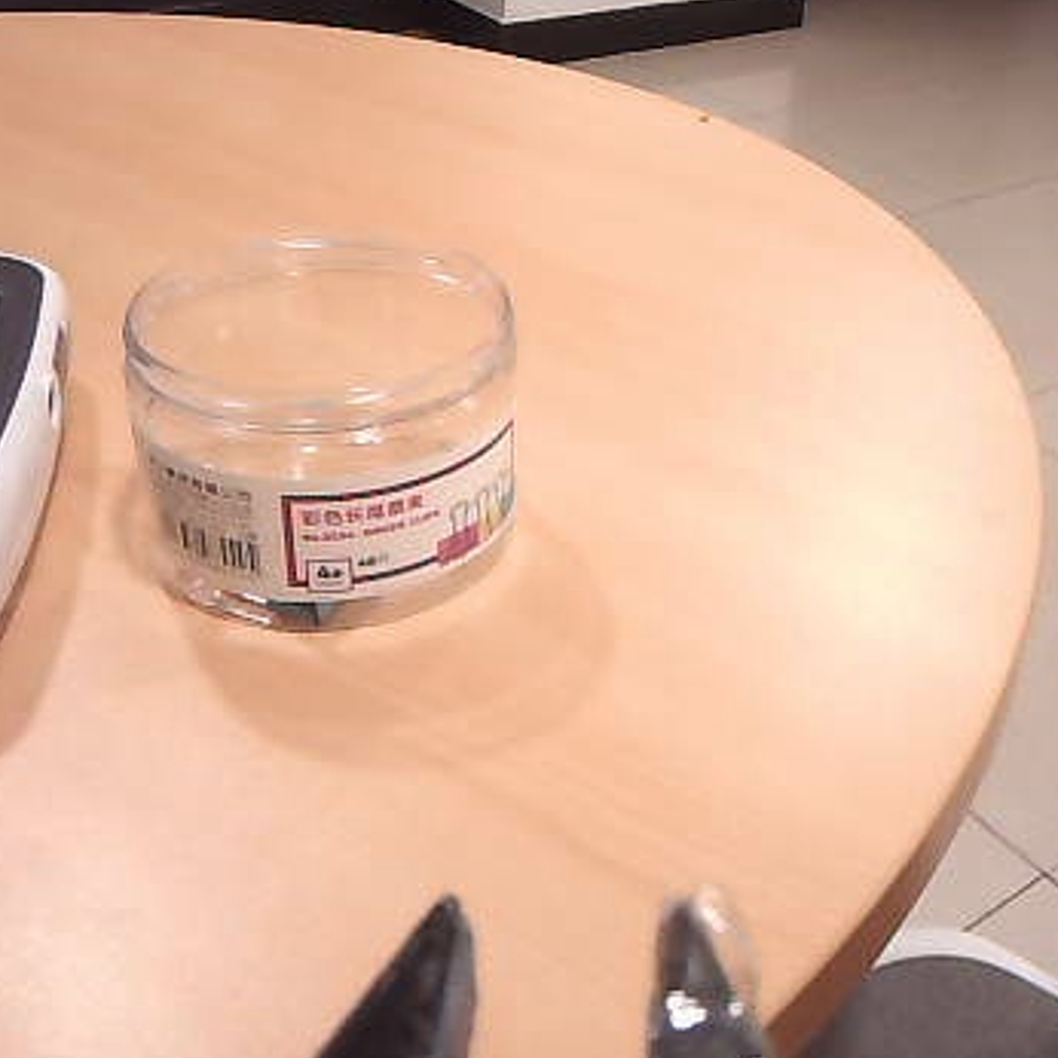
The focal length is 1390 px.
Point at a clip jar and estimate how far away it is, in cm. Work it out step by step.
Pixel: (292, 533)
Edges: (136, 434), (512, 434)
Apparent size = 512 - 136 = 376 px
Real size ≈ 9.1 cm
Depth = focal length * real size / apparent size = 1390 * 9.1 / 376 = 33.6 cm
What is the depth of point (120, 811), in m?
0.30
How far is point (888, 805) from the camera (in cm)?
30.8
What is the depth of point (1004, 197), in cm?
263.6
